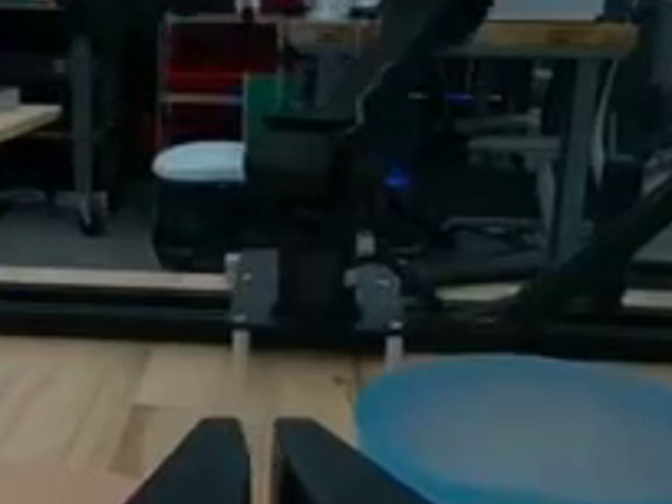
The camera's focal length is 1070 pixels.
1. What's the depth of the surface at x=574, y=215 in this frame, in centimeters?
276.8 cm
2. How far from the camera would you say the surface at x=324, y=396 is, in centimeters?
70.2 cm
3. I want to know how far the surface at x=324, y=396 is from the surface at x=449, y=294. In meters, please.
0.234 m
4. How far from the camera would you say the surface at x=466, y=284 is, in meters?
0.962 m
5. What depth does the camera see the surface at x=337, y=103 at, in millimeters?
762 mm
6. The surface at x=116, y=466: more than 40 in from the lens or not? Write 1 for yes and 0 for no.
0
